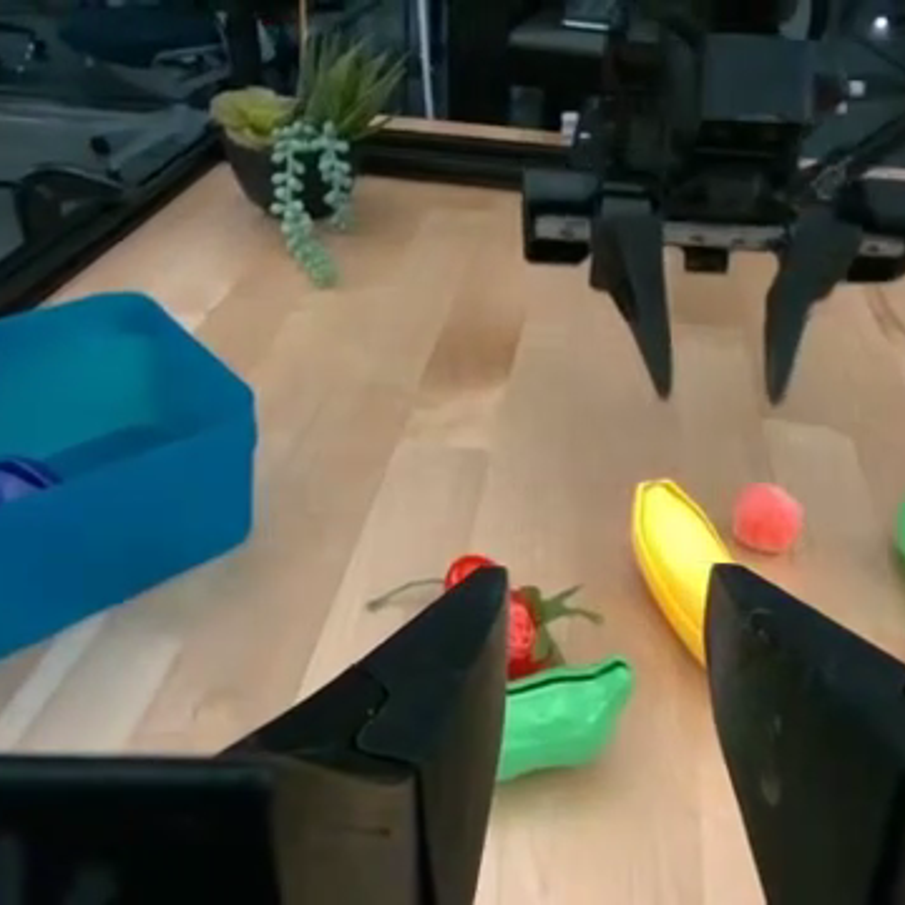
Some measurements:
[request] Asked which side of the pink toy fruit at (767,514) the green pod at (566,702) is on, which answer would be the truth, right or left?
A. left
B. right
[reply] A
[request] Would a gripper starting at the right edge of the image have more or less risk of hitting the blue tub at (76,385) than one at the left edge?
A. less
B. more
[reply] A
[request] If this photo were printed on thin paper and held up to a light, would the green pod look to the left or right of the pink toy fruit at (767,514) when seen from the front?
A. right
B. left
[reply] B
